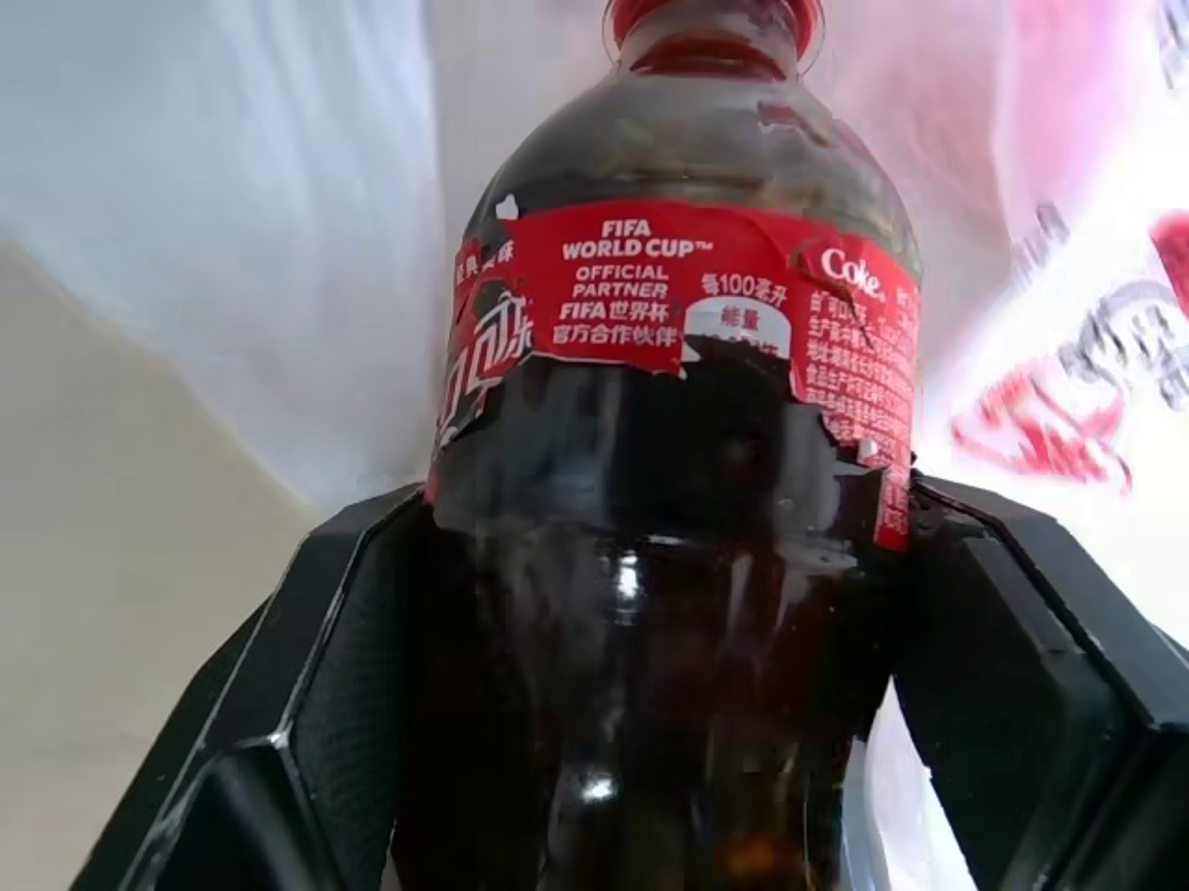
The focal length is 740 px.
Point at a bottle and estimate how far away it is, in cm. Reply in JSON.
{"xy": [671, 477], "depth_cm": 6.7}
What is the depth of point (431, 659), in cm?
7.6
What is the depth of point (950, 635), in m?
0.074
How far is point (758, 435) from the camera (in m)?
0.068
